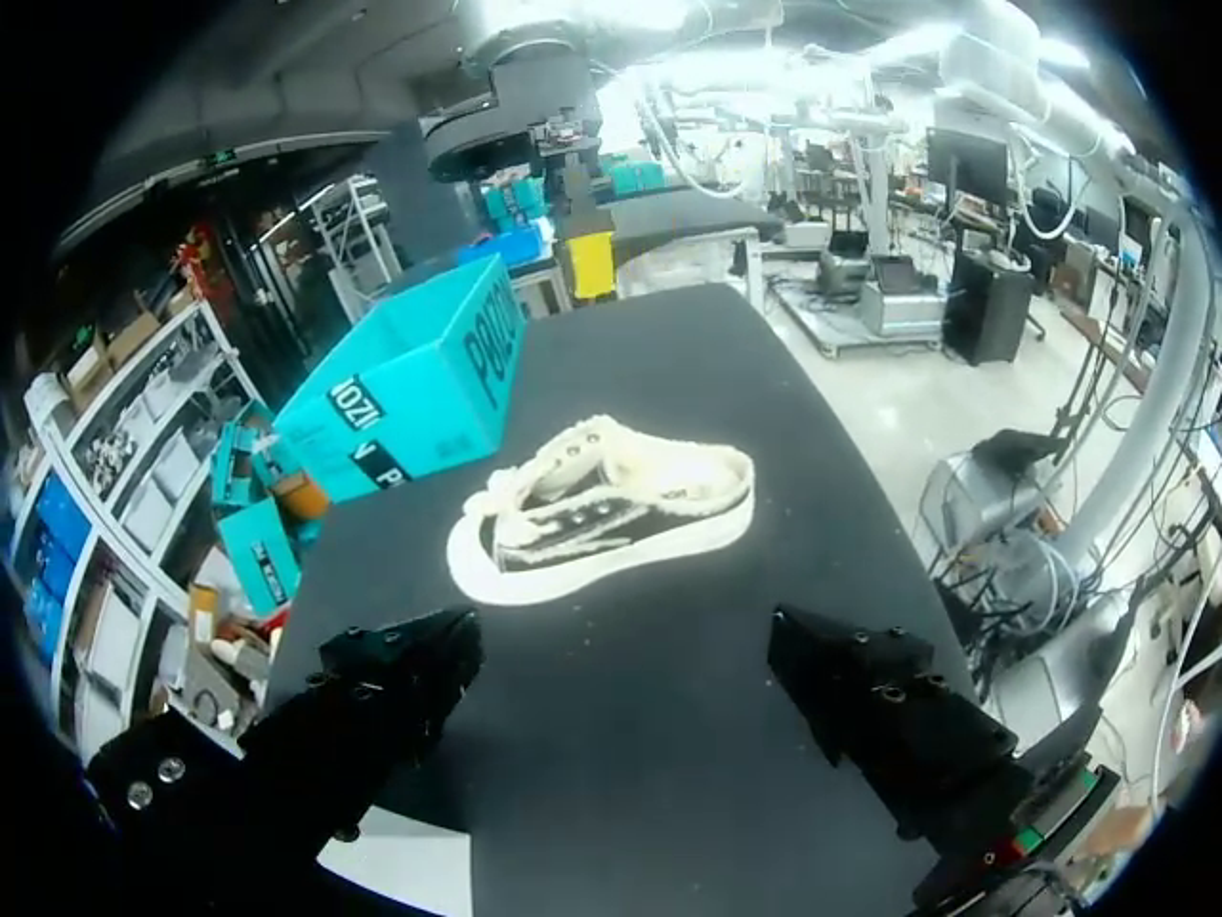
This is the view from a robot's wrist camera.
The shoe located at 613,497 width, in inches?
4.6 in
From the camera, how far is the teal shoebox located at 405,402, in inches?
15.4 in
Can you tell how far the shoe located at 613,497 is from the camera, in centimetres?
25.0 cm
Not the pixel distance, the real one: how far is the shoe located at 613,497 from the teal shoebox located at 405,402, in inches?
11.3 in
